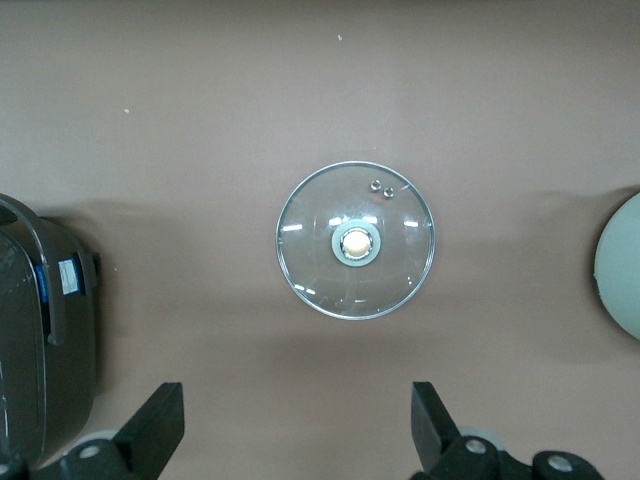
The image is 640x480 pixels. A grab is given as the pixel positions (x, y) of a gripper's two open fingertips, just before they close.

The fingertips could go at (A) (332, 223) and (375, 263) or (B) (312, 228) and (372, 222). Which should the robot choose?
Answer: A

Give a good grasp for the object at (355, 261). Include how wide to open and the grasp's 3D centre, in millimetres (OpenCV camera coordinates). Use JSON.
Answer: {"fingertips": [[331, 260], [379, 223]], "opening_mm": 89, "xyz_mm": [48, -4, 572]}

